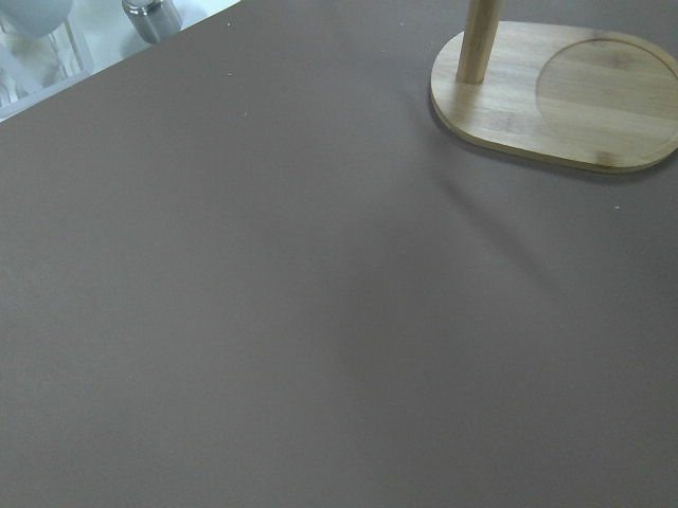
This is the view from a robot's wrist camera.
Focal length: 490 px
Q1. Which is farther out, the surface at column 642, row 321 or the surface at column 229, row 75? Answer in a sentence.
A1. Looking at the surface at column 642, row 321 and the surface at column 229, row 75, the one further back is the surface at column 229, row 75.

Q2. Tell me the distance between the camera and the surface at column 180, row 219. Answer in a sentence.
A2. The surface at column 180, row 219 lies at roughly 42.5 cm from the camera.

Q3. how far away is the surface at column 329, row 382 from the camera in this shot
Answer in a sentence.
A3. Along the camera's viewing axis, the surface at column 329, row 382 is 36.6 cm out.

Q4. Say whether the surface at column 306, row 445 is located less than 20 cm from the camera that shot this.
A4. No.

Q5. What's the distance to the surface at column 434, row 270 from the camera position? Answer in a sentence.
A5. In this image, the depth of the surface at column 434, row 270 is roughly 38.7 cm.

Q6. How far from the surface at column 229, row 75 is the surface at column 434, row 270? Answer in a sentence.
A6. The surface at column 434, row 270 and the surface at column 229, row 75 are 27.2 cm apart.

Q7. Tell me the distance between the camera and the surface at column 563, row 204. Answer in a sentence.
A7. The distance between the camera and the surface at column 563, row 204 comes out to 39.5 cm.

